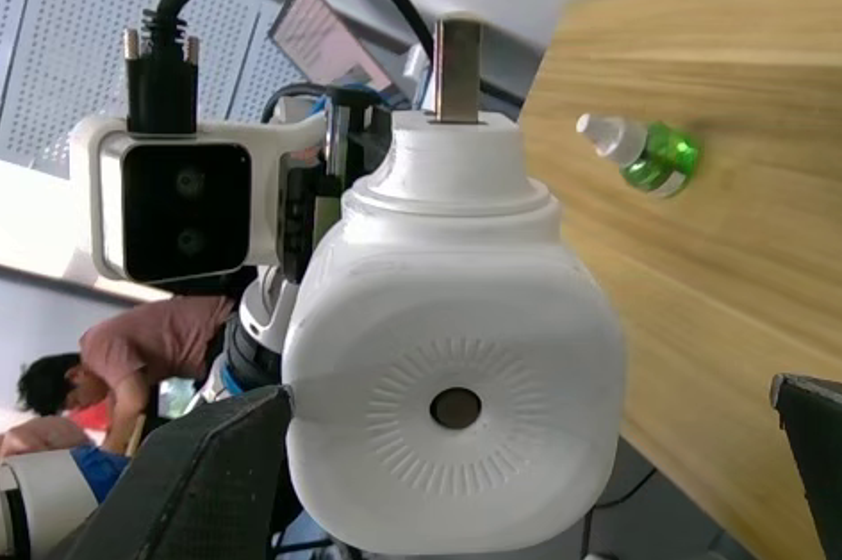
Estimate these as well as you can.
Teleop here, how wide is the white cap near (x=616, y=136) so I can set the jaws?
~2.5 cm
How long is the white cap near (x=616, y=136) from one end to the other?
~4.4 cm
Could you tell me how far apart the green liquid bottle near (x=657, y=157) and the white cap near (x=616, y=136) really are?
~3.0 cm
